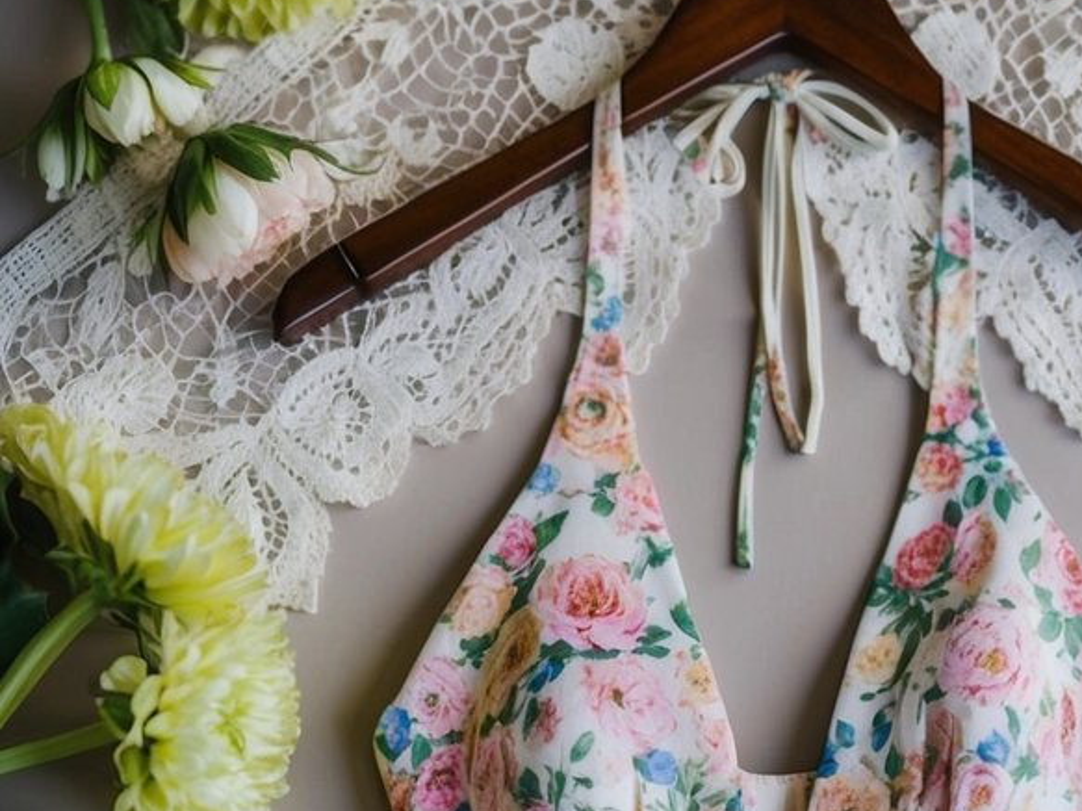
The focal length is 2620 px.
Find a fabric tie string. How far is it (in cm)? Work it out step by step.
Location: (778, 234)
Endpoints: (752, 565), (793, 73)
Size in pixels = sqrt((793 - 752)**2 + (565 - 73)**2) = 494 px
Real size ~ 22.4 cm
Distance from the camera = focal length * real size / size in pixels = 2620 * 22.4 / 494 = 118.8 cm
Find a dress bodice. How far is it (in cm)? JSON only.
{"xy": [657, 784], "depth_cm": 109.9}
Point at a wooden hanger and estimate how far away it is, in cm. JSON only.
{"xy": [824, 34], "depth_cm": 116.5}
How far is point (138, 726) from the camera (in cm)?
109.1
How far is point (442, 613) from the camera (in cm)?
115.7
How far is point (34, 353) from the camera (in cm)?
119.5
